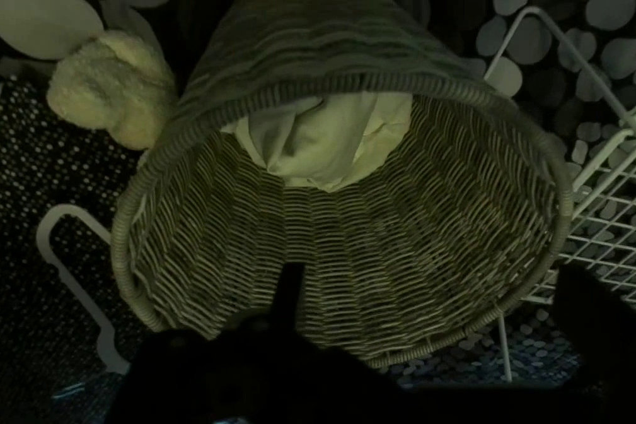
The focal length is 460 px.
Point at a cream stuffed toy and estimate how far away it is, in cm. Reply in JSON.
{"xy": [113, 89], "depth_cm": 41.1}
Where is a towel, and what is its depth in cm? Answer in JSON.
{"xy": [331, 142], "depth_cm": 39.5}
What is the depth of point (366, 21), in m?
0.269
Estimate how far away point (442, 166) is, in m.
0.423
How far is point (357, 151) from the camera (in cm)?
44.8
